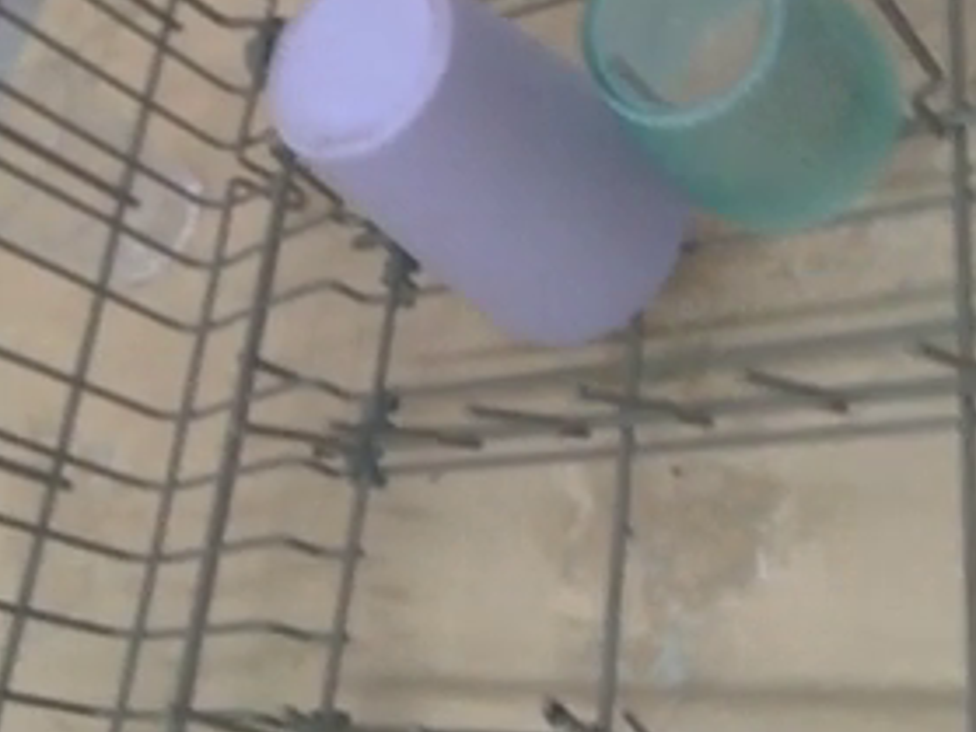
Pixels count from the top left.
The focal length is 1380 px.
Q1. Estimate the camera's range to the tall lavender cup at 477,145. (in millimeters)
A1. approx. 366 mm

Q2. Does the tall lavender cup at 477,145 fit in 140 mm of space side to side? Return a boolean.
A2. true

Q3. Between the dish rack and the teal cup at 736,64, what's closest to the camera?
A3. the teal cup

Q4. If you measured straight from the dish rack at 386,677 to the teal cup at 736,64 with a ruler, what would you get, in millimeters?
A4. approx. 269 mm

